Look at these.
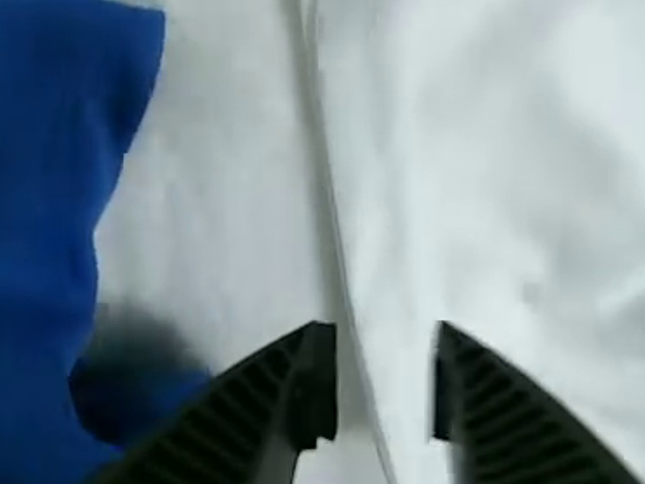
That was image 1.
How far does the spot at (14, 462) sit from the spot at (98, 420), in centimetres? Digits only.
3.3
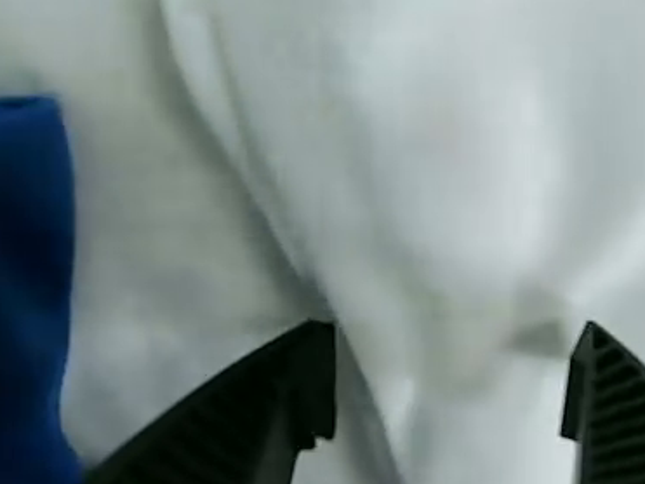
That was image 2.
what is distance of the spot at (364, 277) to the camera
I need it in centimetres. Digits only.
12.4
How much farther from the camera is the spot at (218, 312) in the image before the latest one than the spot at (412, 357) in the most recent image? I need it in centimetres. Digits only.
5.7
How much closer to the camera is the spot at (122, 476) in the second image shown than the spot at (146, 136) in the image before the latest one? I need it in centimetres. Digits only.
7.8
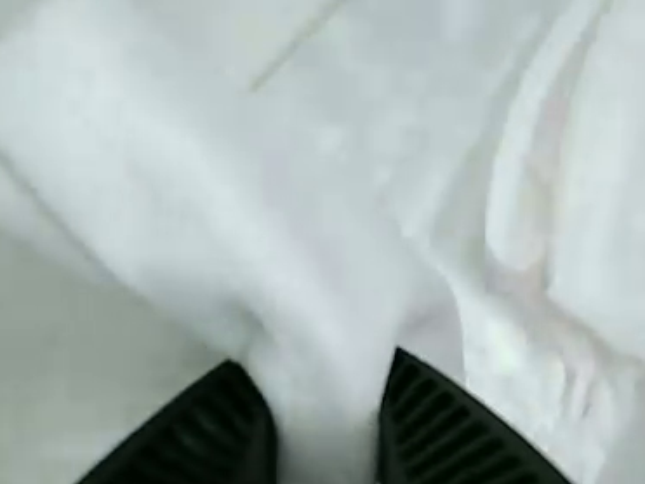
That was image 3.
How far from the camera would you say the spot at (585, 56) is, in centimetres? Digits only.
20.1
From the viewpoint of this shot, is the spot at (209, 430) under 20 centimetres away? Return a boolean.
true
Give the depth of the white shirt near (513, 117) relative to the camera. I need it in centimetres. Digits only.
20.8
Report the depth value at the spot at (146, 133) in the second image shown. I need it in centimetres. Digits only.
11.1
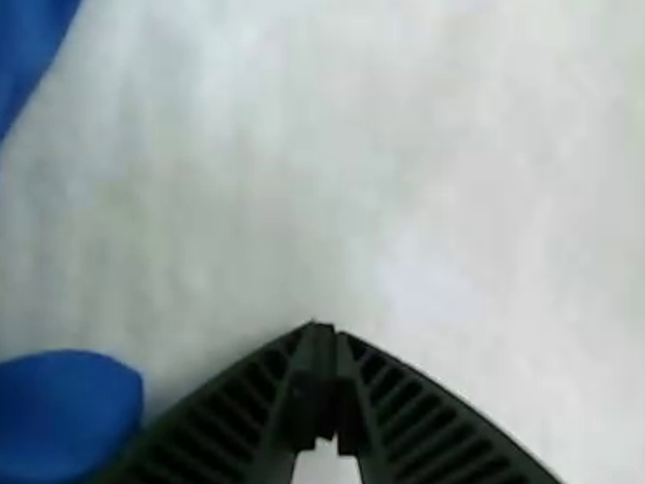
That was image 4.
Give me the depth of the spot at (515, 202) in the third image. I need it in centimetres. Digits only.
21.3
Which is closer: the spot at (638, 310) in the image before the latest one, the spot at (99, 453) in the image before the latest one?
spot at (638, 310) in the image before the latest one
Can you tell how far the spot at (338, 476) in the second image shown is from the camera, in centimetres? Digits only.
14.6
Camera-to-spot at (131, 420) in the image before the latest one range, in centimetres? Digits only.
24.9
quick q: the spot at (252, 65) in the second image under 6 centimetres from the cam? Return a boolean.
false
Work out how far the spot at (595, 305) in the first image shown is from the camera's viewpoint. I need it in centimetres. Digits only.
18.2
